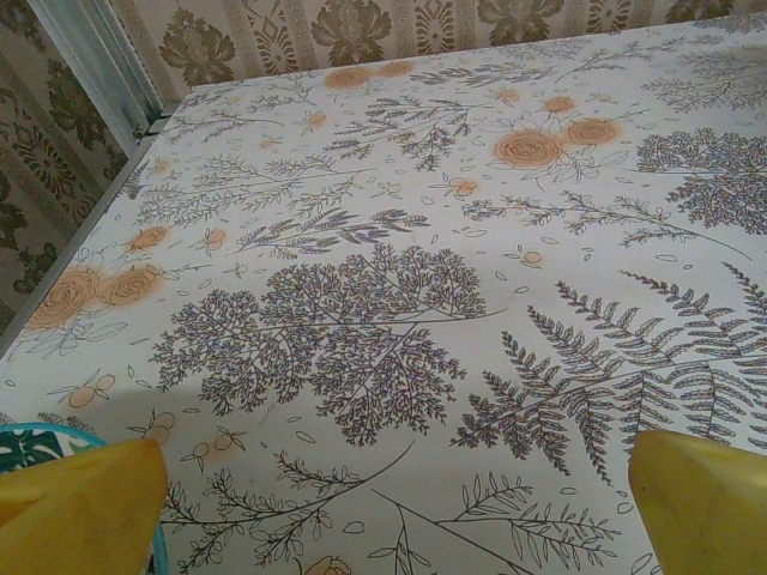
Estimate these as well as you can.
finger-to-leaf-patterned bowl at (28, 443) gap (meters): 0.11
